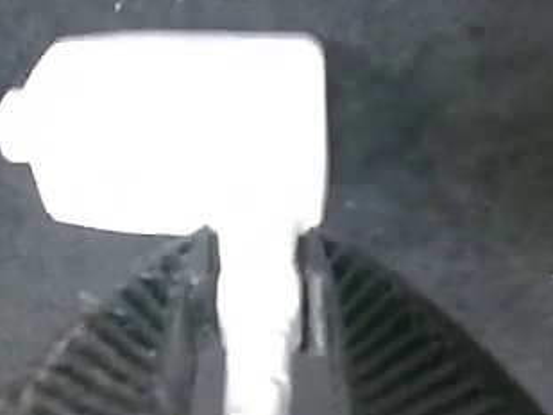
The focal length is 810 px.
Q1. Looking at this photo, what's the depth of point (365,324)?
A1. The depth is 11.1 centimeters.

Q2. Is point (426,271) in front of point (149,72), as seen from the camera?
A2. No

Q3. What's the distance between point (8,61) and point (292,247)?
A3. Estimated: 5.9 centimeters.

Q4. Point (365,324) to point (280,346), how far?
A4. 1.9 centimeters

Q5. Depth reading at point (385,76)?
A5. About 12.9 centimeters.

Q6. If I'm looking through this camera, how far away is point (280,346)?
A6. It's roughly 12.4 centimeters from the lens.

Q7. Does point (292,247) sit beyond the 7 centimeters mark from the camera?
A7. Yes

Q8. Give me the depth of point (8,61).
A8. Its depth is about 14.0 centimeters.

